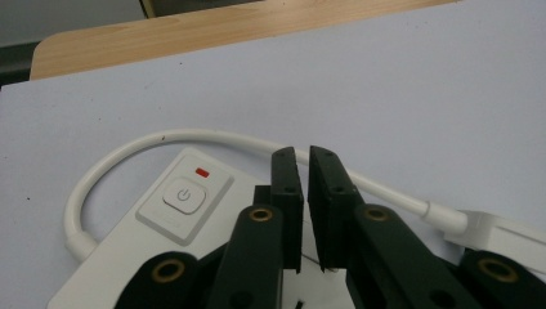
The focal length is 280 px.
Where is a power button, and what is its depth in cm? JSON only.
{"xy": [184, 196], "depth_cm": 12.6}
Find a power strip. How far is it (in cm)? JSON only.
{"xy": [180, 218], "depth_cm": 12.1}
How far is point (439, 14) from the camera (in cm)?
27.2
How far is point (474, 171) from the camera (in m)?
0.172
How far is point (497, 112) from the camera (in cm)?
20.1
